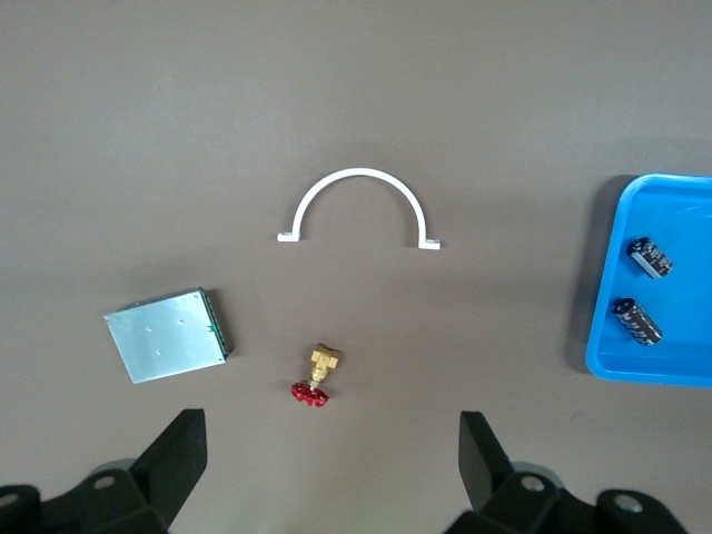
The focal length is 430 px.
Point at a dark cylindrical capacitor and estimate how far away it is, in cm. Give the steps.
Pixel: (629, 312)
Edges: (618, 300), (655, 342)
Span in the image = √((655 - 618)² + (342 - 300)²) = 56 px
Physical span ≈ 7.0 cm
Distance = focal length × physical span / span in the image = 430 × 7.0 / 56 = 53.8 cm
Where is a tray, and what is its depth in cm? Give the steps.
Pixel: (665, 208)
Edges: (649, 175), (649, 382)
Span in the image = 382 - 175 = 207 px
Physical span ≈ 26.5 cm
Distance = focal length × physical span / span in the image = 430 × 26.5 / 207 = 55.0 cm
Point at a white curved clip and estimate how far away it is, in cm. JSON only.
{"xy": [293, 236], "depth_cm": 52.1}
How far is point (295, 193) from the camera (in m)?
0.535
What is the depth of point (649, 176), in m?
0.491
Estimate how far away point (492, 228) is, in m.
0.542
